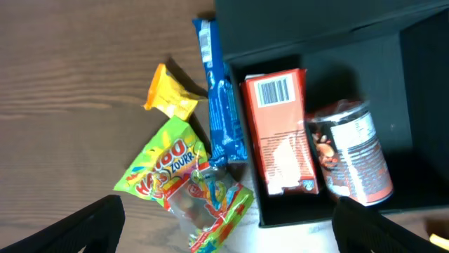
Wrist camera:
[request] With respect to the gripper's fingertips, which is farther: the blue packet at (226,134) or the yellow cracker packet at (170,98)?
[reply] the yellow cracker packet
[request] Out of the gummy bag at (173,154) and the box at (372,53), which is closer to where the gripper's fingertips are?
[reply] the gummy bag
